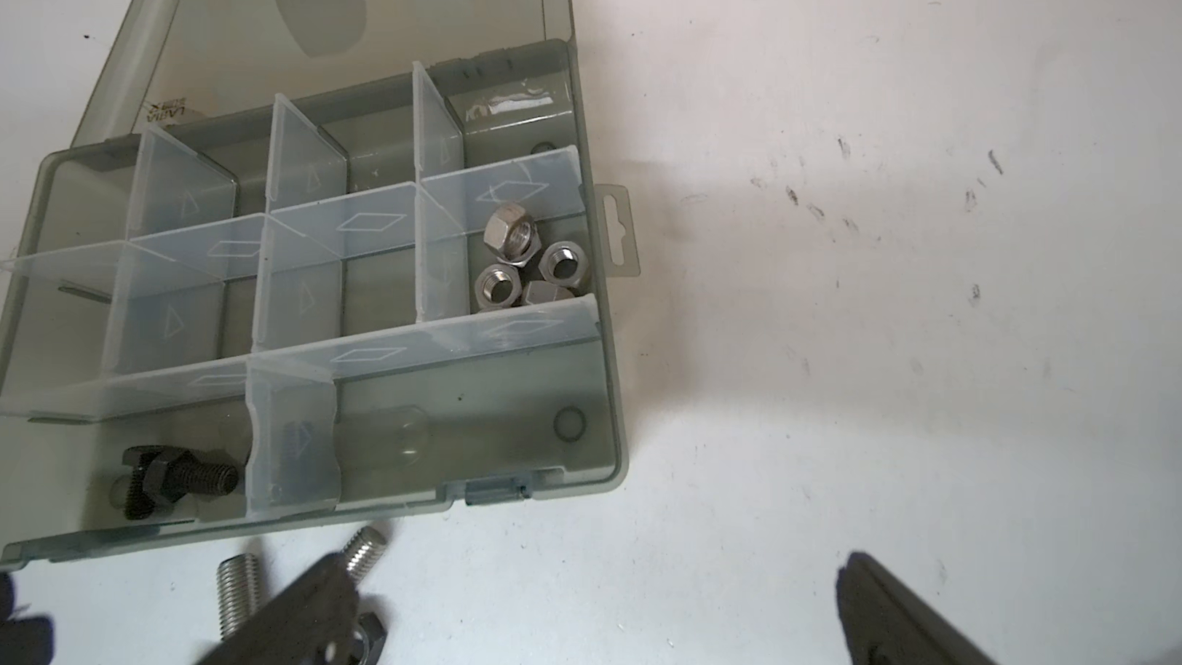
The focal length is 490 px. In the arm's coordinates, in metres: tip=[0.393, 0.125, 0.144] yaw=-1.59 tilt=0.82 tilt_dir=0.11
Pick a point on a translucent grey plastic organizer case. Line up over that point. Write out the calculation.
Translucent grey plastic organizer case: at (324, 218)
Spot straight below the gripper: (630, 540)
Error right in the image ≈ -0.141 m
Error up in the image ≈ 0.131 m
Image right, in the arm's axes = (cos(yaw), sin(yaw)) = (cos(-1.59), sin(-1.59)) = (-0.019, -1.000)
Image up, in the arm's axes = (-sin(yaw), cos(yaw)) = (1.000, -0.019)
Move = error right * image right + error up * image up = -0.141 * (-0.019, -1.000) + 0.131 * (1.000, -0.019) = (0.134, 0.139) m
Goal = tip + move = (0.393, 0.125) + (0.134, 0.139) = (0.527, 0.264) m
Length of the move = sqrt(0.134^2 + 0.139^2) = 0.193 m
Lined up already (within 0.02 m)? 0.193 >= 0.02, so no
